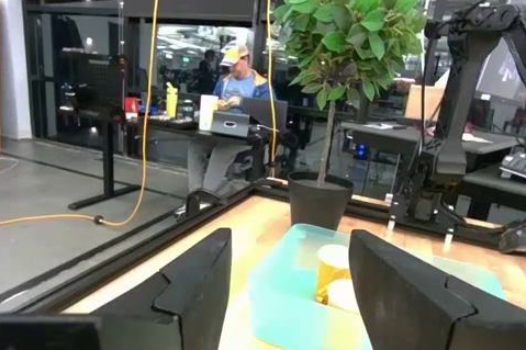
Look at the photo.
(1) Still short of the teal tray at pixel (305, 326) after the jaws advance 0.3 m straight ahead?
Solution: no
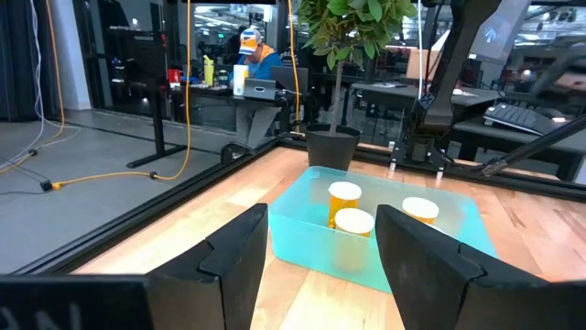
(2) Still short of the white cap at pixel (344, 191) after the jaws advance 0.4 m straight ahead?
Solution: no
